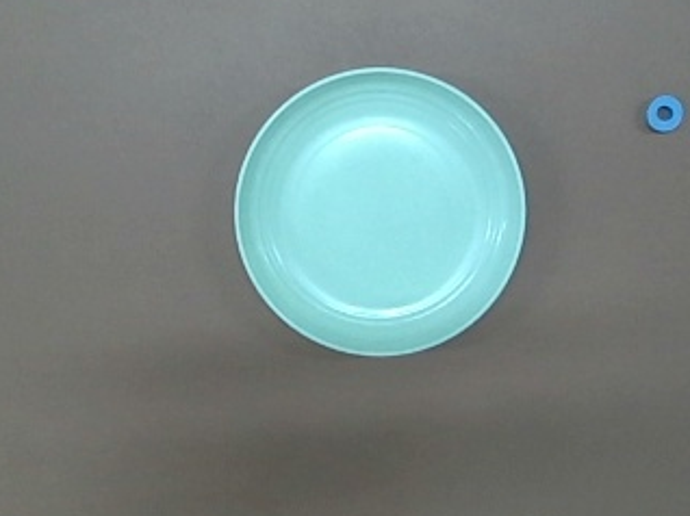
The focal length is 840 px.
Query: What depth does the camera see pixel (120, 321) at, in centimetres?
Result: It's about 60.9 cm away.
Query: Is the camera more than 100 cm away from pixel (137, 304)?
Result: no
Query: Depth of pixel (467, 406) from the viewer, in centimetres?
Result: 61.7 cm or so.
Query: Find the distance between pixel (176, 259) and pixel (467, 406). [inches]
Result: 9.3 in or so.
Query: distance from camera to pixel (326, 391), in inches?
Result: Roughly 24.2 in.
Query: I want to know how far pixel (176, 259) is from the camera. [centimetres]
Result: I'd say 60.2 cm.
